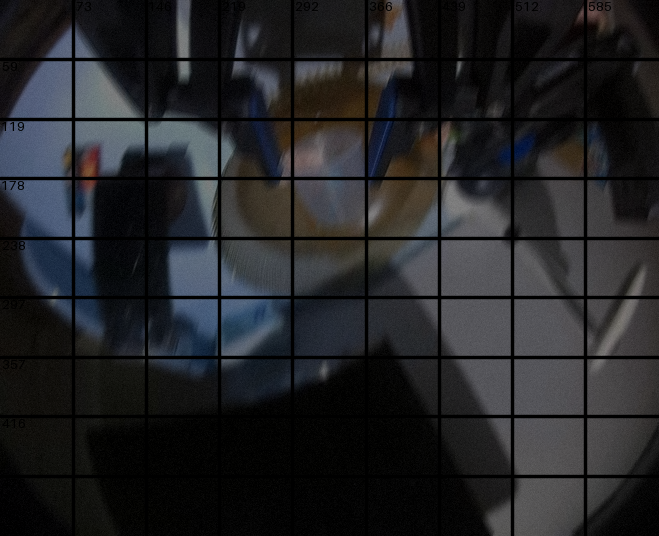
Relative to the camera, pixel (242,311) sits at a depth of 439 millimetres.
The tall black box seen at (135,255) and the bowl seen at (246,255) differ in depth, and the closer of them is the tall black box.
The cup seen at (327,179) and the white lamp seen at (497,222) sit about 414 millimetres from each other.
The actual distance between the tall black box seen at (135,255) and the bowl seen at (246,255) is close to 140 millimetres.
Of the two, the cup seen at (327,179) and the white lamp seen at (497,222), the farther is the white lamp.
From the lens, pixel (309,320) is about 489 millimetres away.
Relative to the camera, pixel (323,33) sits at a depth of 185 millimetres.
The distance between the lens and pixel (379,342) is 324 millimetres.
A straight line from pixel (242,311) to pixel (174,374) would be 324 millimetres long.
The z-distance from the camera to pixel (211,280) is 359 millimetres.
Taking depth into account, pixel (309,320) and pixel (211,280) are 215 millimetres apart.
